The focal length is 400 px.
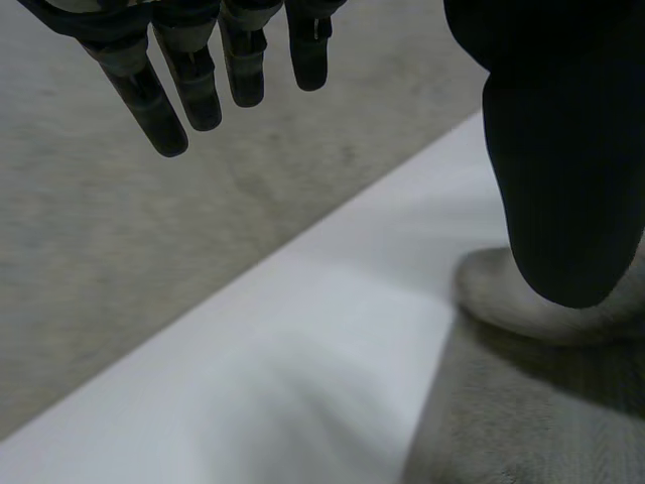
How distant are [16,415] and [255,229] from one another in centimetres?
37.1

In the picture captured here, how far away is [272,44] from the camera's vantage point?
0.59 meters

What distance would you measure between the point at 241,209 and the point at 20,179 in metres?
0.27

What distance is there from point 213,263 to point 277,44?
341 millimetres

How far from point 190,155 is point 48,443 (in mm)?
369

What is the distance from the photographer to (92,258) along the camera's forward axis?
0.49m

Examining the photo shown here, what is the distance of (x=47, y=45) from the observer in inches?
17.66

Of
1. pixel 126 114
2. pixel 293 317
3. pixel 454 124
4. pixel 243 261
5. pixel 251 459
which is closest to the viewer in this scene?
pixel 251 459

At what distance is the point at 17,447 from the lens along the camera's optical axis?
1.403ft

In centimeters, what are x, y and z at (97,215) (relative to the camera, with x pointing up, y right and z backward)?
(3.7, -28.2, -48.9)

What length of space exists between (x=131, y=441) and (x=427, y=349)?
268mm

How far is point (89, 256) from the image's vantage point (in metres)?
0.49

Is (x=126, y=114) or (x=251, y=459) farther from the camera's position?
(x=126, y=114)

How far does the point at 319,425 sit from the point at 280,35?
55.0cm

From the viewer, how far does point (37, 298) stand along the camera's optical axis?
0.47 metres

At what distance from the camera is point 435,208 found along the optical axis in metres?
0.48

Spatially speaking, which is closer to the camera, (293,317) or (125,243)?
(293,317)

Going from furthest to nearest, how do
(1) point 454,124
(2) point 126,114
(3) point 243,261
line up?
1. (1) point 454,124
2. (3) point 243,261
3. (2) point 126,114

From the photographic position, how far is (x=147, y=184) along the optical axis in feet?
1.70

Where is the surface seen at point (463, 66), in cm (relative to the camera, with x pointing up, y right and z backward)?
(36.7, 28.6, -80.5)

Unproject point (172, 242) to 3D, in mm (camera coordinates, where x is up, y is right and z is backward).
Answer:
(4, -206, -540)

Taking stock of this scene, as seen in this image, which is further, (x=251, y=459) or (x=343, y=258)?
(x=343, y=258)

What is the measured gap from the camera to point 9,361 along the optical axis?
1.497 ft
